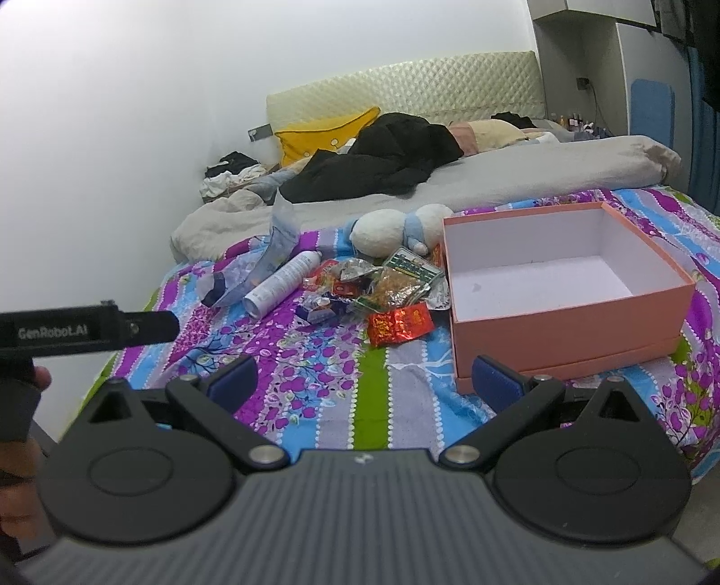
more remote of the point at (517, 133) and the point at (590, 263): point at (517, 133)
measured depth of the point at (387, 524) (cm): 4
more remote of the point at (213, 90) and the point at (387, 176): point at (213, 90)
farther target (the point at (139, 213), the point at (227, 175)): point at (227, 175)
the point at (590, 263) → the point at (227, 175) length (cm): 197
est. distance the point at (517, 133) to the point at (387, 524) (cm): 151
